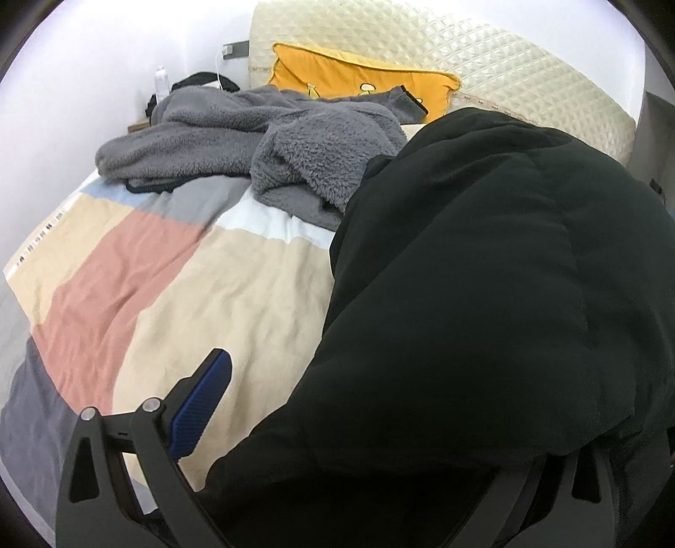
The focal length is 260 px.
Between the point at [182, 246] and the point at [360, 127], what's the distance (centimeters)? -> 24.0 cm
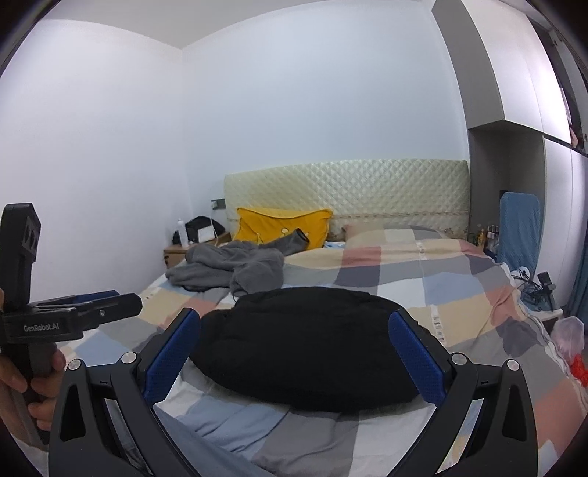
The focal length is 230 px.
Between the point at [425, 362] and the point at [215, 191], what's the distance (centimeters)? -> 188.9 cm
